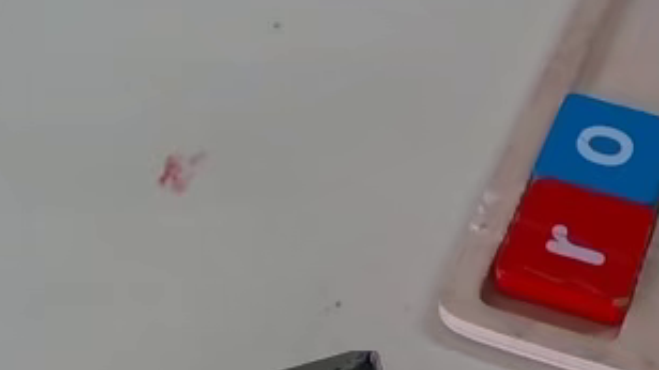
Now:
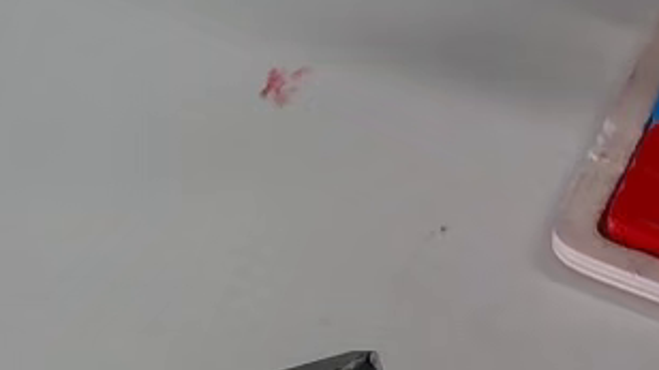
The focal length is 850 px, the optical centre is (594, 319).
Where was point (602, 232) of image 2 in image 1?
[487, 292]
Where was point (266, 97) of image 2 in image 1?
[163, 184]
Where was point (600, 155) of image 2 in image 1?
[480, 225]
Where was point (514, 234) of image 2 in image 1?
[403, 305]
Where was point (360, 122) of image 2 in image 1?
[254, 206]
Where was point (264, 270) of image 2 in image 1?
[167, 356]
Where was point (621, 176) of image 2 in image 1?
[504, 237]
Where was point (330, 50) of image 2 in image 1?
[222, 135]
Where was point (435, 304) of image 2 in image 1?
out of view
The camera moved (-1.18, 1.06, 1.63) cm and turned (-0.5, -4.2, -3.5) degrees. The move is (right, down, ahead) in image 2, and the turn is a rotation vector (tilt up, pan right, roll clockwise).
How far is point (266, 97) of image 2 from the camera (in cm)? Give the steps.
In image 1: (163, 184)
Lens distortion: small
Without the rotation = (163, 184) rotated by (0.5, 4.2, 3.5) degrees = (247, 158)
Parallax in y = 158 − 97 = 61 px
Pixels from centre = 158 − 319 = -161 px
Depth = (focal length × move down − pixels from centre × move ahead) / parallax = (850 × 1.06 − (-161) × 1.63) / 61 = (901 − (-262.43)) / 61 = 1163.43 / 61 = 19.1 cm
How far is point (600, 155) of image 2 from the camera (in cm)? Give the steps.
In image 1: (480, 225)
Lens distortion: small
Without the rotation = (480, 225) rotated by (0.5, 4.2, 3.5) degrees = (549, 213)
Parallax in y = 213 − 155 = 58 px
Pixels from centre = 213 − 319 = -106 px
Depth = (focal length × move down − pixels from centre × move ahead) / parallax = (850 × 1.06 − (-106) × 1.63) / 58 = (901 − (-172.78)) / 58 = 1073.78 / 58 = 18.5 cm
